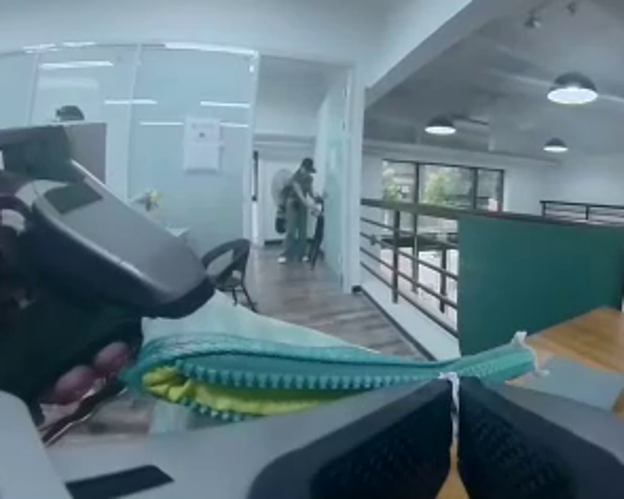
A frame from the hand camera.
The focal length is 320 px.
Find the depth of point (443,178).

457.6 cm.

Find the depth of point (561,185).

396.7 cm.

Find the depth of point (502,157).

428.7 cm.

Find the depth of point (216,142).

295.1 cm.

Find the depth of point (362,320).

263.6 cm.

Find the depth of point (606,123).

319.8 cm.

